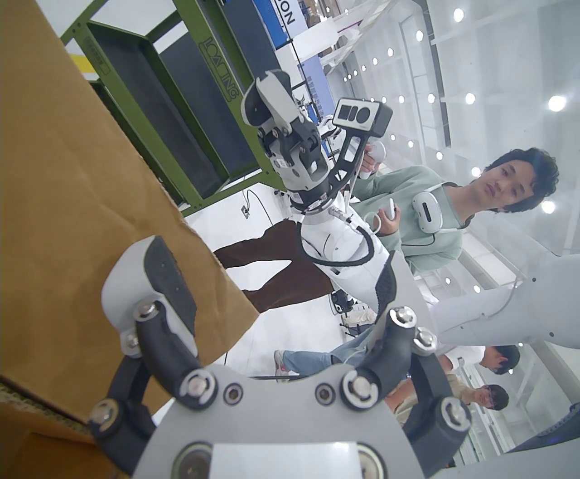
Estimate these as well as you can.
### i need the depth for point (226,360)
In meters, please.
1.366 m, roughly.

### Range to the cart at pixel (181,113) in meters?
0.939 m, roughly.

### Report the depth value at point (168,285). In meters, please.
It's about 0.091 m away.

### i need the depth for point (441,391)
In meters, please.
Estimated at 0.068 m.

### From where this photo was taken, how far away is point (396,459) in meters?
About 0.046 m from the camera.

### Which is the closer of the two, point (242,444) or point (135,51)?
Point (242,444) is closer.

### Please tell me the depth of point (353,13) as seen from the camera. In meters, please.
I'd estimate 4.055 m.

